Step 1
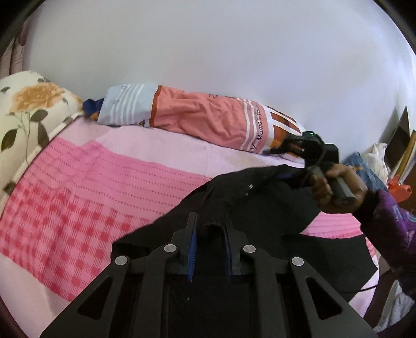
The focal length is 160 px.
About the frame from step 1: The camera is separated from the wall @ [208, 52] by 40.5 cm.
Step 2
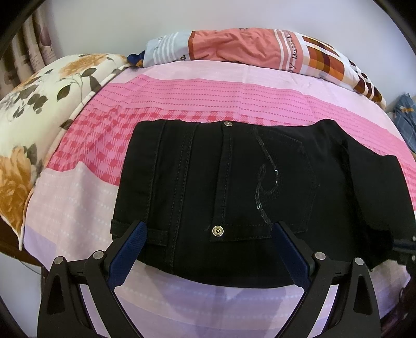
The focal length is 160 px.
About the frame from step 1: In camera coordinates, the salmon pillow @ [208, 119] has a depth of 40.6 cm.
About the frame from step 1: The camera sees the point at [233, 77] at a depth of 47.5 cm.
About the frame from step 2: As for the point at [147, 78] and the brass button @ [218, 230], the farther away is the point at [147, 78].
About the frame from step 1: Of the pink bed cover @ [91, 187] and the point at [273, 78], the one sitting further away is the point at [273, 78].
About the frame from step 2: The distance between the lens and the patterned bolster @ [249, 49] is 35.5 cm.
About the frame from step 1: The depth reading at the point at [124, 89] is 35.5 cm.
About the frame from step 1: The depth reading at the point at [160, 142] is 34.5 cm.
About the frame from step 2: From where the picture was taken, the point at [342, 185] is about 16.2 cm away.
